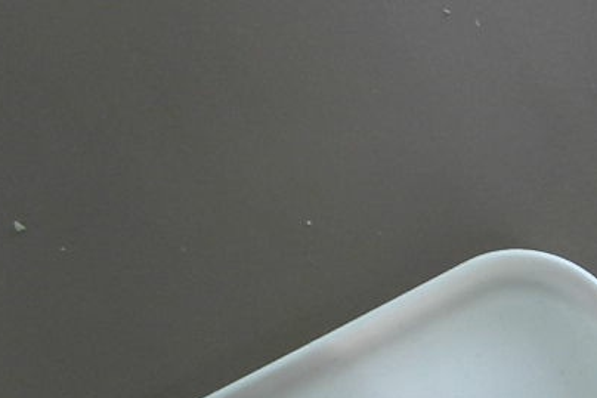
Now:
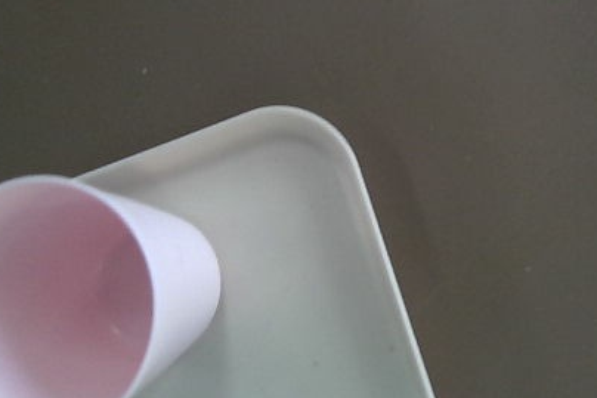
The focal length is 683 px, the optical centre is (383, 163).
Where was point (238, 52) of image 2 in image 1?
[427, 183]
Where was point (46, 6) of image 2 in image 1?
[174, 158]
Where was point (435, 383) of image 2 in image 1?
out of view
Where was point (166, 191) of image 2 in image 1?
[364, 375]
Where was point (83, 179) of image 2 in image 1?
[253, 373]
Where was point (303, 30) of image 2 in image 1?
[506, 144]
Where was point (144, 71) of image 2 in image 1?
[309, 223]
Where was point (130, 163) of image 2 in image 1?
[315, 345]
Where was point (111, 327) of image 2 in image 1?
out of view
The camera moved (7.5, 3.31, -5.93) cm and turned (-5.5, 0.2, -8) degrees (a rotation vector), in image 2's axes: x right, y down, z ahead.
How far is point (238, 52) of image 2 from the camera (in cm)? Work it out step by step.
In image 1: (427, 183)
Lens distortion: small
Corrected for the turn = (427, 183) rotated by (5.5, -0.2, 8) degrees = (426, 123)
Disparity in x = 426 − 238 = 188 px
Pixels from centre = 426 − 383 = 43 px
Depth = (focal length × move right − pixels from centre × move ahead) / disparity = (683 × 7.5 − 43 × (-5.93)) / 188 = (5122.5 − (-254.99)) / 188 = 5377.49 / 188 = 28.6 cm
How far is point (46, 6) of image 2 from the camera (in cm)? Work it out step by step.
In image 1: (174, 158)
Lens distortion: small
Corrected for the turn = (174, 158) rotated by (5.5, -0.2, 8) degrees = (177, 63)
Disparity in x = 177 − 46 = 131 px
Pixels from centre = 177 − 383 = -206 px
Depth = (focal length × move right − pixels from centre × move ahead) / disparity = (683 × 7.5 − (-206) × (-5.93)) / 131 = (5122.5 − 1221.58) / 131 = 3900.92 / 131 = 29.8 cm
